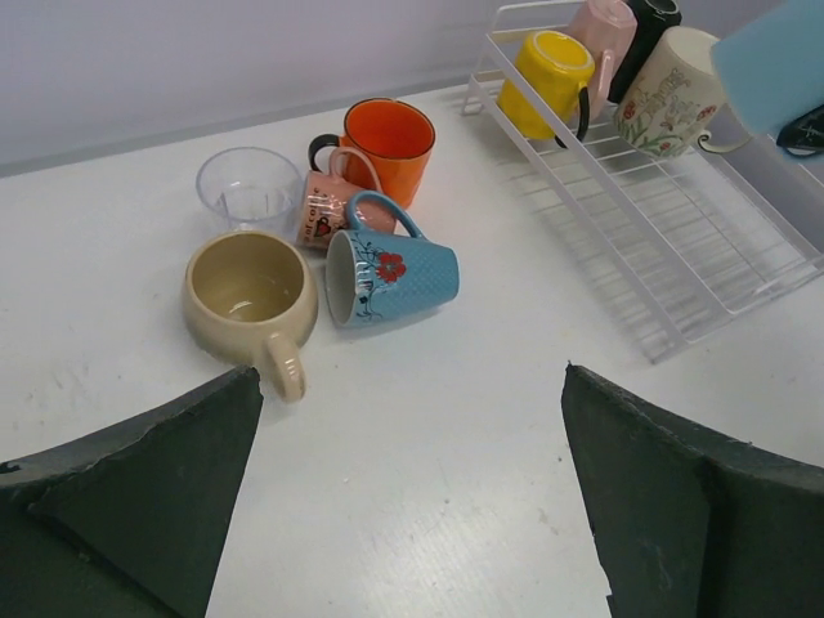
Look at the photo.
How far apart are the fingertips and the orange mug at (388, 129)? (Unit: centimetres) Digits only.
42.9
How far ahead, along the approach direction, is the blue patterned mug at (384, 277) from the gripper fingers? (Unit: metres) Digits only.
0.200
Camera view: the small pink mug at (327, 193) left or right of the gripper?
left
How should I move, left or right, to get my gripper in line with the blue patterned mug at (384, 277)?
left
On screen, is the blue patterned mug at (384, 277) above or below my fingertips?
above
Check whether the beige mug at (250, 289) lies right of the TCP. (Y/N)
N
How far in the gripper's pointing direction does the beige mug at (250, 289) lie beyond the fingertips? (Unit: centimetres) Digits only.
20.2
